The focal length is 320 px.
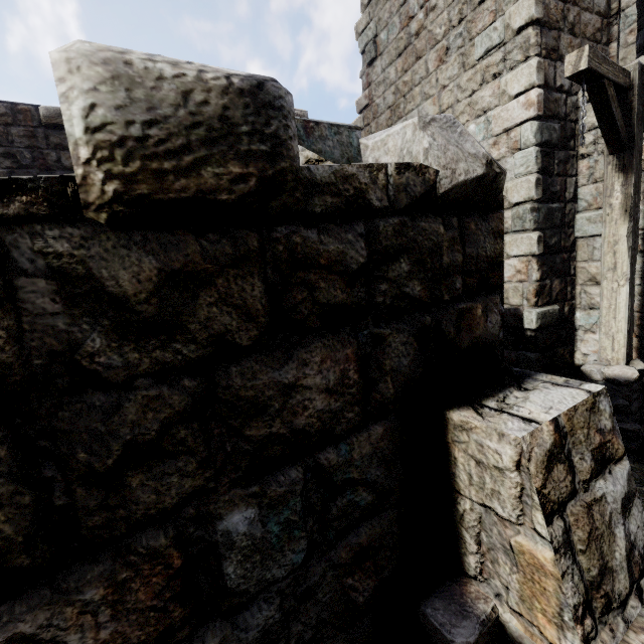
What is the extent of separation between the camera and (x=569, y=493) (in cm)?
141

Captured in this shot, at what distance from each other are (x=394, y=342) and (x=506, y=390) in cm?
75

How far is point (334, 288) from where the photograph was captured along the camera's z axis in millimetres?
1324

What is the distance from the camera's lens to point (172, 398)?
1.03 meters

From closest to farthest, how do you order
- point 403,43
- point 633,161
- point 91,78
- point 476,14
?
1. point 91,78
2. point 633,161
3. point 476,14
4. point 403,43

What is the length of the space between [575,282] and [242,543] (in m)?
6.76

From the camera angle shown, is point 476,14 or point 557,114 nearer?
point 557,114

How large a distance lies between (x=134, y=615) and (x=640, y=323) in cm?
689

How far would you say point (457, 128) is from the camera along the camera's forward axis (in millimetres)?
1672

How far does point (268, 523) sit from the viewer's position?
1256mm

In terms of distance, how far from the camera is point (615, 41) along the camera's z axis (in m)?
5.32

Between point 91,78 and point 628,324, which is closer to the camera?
point 91,78

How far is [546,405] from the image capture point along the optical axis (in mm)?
1565

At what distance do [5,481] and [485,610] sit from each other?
6.62 ft

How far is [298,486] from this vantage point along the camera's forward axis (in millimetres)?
1315

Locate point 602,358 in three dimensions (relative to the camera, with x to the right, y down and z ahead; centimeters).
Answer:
(381, 50, 438)

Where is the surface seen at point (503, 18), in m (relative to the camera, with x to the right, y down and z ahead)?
(2.82, -4.71, 5.00)

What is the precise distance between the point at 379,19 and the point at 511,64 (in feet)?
13.9

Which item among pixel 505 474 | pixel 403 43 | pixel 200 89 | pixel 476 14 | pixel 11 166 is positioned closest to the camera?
pixel 200 89

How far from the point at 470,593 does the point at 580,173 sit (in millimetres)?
6461

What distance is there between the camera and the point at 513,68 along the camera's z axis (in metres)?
5.01

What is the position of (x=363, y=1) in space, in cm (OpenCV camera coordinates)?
(101, -778, 781)

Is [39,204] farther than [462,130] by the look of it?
No
